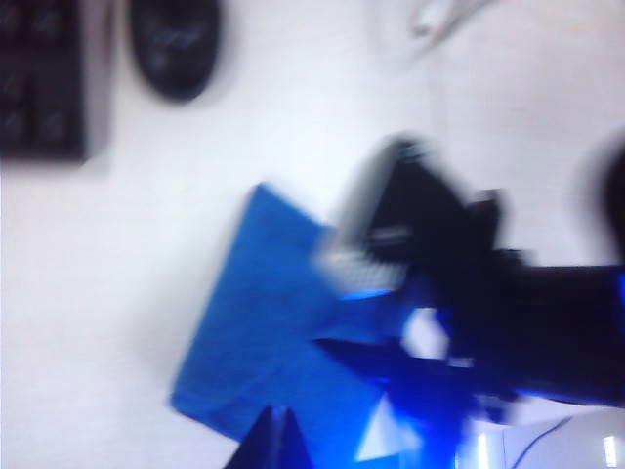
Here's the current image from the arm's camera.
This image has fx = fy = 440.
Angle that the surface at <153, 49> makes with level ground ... 28°
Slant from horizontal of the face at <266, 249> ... 16°
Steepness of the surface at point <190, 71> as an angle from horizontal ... 35°
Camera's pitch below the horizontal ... 66°
